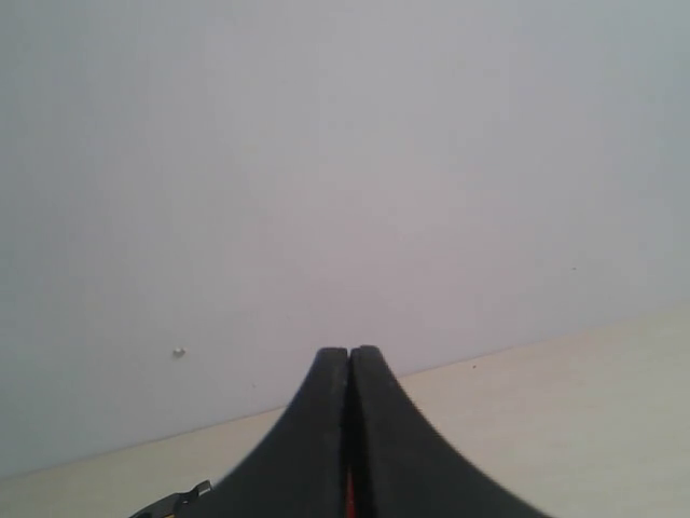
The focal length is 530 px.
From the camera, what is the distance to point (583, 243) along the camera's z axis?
2.067ft

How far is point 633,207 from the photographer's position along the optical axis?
610 mm

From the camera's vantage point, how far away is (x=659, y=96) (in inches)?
22.51

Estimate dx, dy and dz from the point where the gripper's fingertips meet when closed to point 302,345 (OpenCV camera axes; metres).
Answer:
(-0.058, 0.114, 0.607)

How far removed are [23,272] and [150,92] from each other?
1.079ft

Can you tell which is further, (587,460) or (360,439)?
(587,460)

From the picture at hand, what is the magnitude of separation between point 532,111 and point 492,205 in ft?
0.37

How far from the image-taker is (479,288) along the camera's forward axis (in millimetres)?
665

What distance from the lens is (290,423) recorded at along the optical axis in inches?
3.31

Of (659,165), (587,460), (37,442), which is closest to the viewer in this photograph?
(587,460)

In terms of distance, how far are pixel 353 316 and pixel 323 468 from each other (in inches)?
25.05

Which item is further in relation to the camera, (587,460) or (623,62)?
(623,62)

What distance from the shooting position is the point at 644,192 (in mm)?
604

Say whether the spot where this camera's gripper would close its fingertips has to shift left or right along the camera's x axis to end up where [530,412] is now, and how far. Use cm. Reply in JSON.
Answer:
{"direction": "right", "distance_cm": 18.7}

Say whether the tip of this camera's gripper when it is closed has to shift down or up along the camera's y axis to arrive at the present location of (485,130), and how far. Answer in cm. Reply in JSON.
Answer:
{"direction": "up", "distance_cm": 15.7}

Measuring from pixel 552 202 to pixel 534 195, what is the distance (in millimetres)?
22

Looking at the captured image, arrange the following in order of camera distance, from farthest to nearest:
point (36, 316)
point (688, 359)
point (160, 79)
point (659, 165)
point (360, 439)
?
point (36, 316), point (160, 79), point (659, 165), point (688, 359), point (360, 439)

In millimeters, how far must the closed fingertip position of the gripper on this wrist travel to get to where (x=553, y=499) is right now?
380

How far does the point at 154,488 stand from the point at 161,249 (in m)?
0.30

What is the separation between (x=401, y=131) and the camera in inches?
24.42

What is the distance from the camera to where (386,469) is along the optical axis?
0.07m

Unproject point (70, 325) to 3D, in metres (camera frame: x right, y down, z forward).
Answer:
(-0.391, 0.125, 0.769)

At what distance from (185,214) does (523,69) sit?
1.452 feet

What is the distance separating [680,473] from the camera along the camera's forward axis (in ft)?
1.30

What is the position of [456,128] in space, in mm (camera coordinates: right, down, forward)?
(130, -125, 611)

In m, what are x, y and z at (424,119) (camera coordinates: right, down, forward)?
(0.093, -0.137, 0.613)

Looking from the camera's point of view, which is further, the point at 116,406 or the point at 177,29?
the point at 116,406
